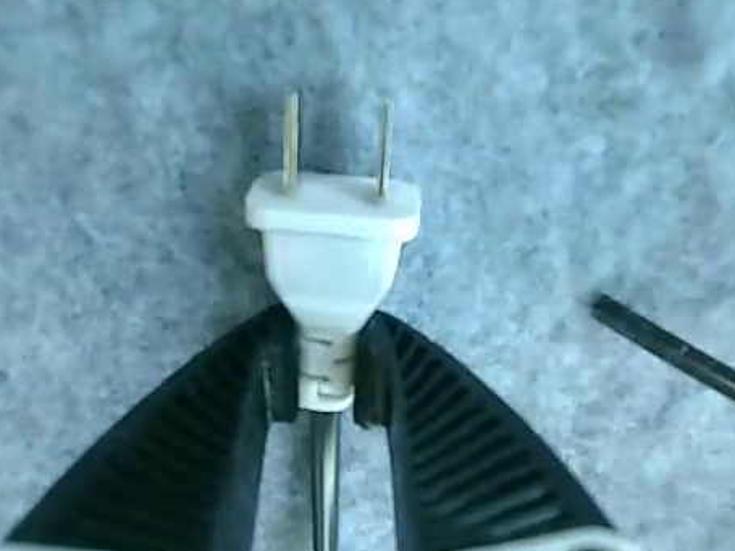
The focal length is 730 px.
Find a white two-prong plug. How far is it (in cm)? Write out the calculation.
Pixel: (335, 231)
Opposite edges: (248, 218), (394, 275)
Apparent span = sqrt((394 - 248)^2 + (275 - 218)^2) = 157 px
True span ≈ 2.1 cm
Depth = focal length * true span / apparent span = 730 * 2.1 / 157 = 9.8 cm
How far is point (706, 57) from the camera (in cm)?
10.4
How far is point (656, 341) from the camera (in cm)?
11.3
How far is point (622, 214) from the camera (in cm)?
11.1
